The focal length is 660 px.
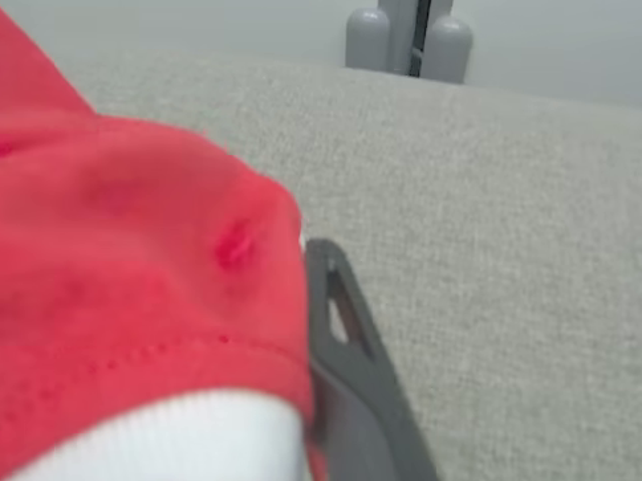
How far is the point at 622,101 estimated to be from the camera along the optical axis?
56.1cm

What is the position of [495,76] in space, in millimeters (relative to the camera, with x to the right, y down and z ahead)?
(154, -146, 574)

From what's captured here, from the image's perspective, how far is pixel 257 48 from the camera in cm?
61.1

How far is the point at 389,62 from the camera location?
0.590m

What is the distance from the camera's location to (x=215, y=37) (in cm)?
60.9

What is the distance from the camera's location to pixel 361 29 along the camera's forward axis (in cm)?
56.2

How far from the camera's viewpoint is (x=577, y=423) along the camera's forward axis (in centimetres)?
17.3

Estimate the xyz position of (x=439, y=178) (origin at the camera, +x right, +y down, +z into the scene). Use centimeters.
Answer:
(4.4, -2.4, 24.2)

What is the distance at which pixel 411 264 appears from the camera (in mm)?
210

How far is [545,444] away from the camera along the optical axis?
0.554ft

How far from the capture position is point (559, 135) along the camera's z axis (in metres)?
0.270

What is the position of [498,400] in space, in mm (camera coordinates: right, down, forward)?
(48, 43, 177)
